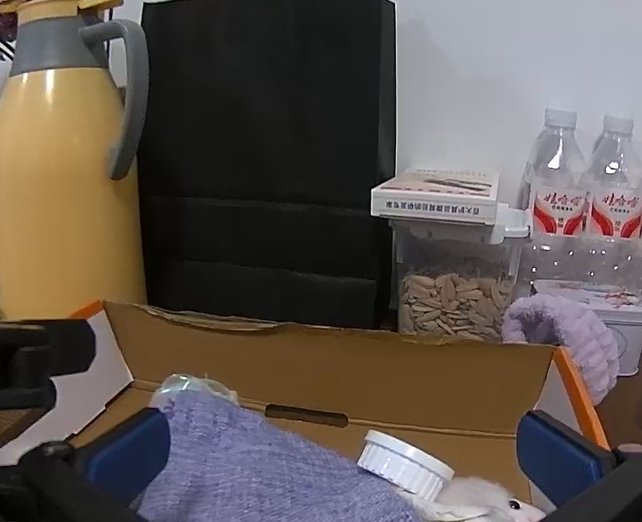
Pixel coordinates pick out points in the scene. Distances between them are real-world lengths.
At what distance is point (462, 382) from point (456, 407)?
1.9 centimetres

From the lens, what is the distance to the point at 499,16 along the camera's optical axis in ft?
1.616

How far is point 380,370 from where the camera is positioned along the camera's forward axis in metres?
0.341

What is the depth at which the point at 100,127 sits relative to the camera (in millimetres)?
393

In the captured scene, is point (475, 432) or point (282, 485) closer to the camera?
point (282, 485)

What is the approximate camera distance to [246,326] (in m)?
0.357

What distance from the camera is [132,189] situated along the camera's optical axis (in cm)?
43.2

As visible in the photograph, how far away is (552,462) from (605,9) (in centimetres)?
52.8

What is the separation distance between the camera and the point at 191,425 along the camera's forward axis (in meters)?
0.244

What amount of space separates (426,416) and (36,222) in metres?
0.328

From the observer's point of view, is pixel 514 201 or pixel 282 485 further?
pixel 514 201

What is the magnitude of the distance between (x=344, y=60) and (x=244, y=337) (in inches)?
9.62

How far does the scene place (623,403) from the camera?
36.9cm

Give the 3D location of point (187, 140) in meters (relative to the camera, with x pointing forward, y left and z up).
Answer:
(0.505, 0.131, 0.119)

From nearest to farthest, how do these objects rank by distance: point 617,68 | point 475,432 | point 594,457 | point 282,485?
point 594,457 < point 282,485 < point 475,432 < point 617,68

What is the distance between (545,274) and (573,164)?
0.373ft

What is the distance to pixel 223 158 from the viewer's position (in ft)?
1.630

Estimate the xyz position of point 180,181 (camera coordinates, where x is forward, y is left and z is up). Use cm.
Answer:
(51.6, 14.0, 8.0)

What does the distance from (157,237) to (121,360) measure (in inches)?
6.92

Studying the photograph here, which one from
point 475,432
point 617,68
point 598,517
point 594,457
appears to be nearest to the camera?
point 598,517

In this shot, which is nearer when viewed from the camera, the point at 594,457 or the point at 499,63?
the point at 594,457

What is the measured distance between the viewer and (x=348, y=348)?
1.124 feet

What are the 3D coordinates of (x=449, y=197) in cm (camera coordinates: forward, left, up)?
(39.8, -9.7, 4.9)
